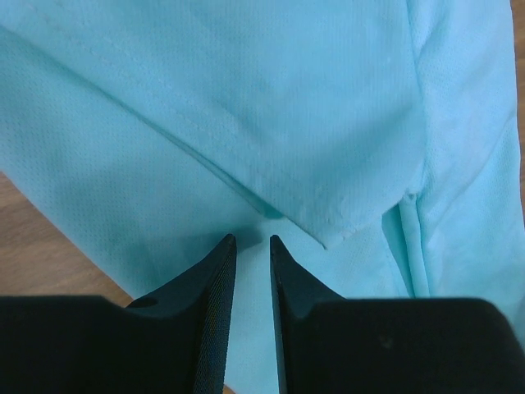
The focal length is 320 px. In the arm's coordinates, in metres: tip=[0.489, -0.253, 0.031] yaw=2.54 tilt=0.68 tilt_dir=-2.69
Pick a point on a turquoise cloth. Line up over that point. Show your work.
Turquoise cloth: pixel (345, 129)
Going straight down, the gripper lands at: (247, 236)
Error right in the image ≈ 0.047 m
Error up in the image ≈ 0.049 m
Image right, in the arm's axes = (cos(yaw), sin(yaw)) = (cos(2.54), sin(2.54)) = (-0.824, 0.566)
Image up, in the arm's axes = (-sin(yaw), cos(yaw)) = (-0.566, -0.824)
Move = error right × image right + error up × image up = 0.047 × (-0.824, 0.566) + 0.049 × (-0.566, -0.824) = (-0.066, -0.014) m
Goal = tip + move = (0.489, -0.253) + (-0.066, -0.014) = (0.423, -0.267) m
Distance to move = √((-0.066)² + (-0.014)²) = 0.067 m
Lined up before moving (within 0.02 m)? 0.067 ≥ 0.02, so no
